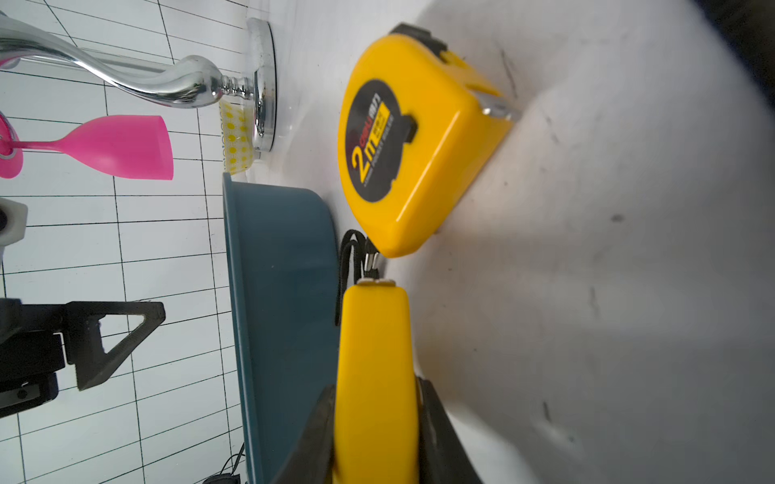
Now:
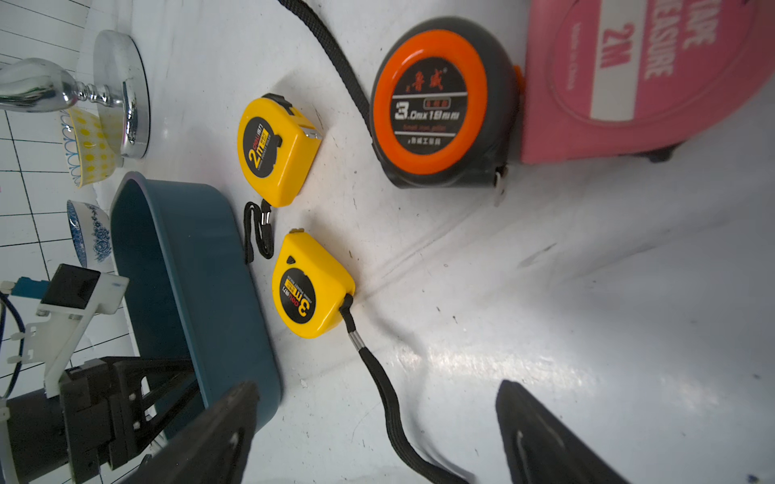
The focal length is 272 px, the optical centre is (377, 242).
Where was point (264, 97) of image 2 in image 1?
[393, 33]
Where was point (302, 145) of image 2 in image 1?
[468, 135]
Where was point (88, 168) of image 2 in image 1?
[231, 160]
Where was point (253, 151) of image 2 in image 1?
[359, 151]
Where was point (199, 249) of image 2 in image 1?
[283, 286]
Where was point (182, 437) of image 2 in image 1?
on the gripper
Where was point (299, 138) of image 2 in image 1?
[464, 117]
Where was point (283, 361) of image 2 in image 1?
hidden
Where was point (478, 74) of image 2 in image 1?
out of view
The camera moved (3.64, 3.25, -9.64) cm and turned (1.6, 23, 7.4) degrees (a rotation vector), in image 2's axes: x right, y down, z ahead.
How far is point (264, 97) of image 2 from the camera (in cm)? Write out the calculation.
Match in image 1: (393, 33)
Lens distortion: small, but non-square pixels can throw off triangulation
Depth by eye ≈ 17.0 cm
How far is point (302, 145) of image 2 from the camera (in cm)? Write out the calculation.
Match in image 1: (468, 135)
Lens distortion: small
Without the rotation = (468, 135) rotated by (-1.6, -23, -7.4) degrees = (342, 144)
Shift in x = 342 − 302 = 40 px
Pixels from centre = 342 − 377 = -35 px
Depth = (focal length × move right − pixels from centre × move ahead) ÷ shift = (272 × 3.64 − (-35) × (-9.64)) ÷ 40 = (990.08 − 337.4) ÷ 40 = 652.68 ÷ 40 = 16.3 cm
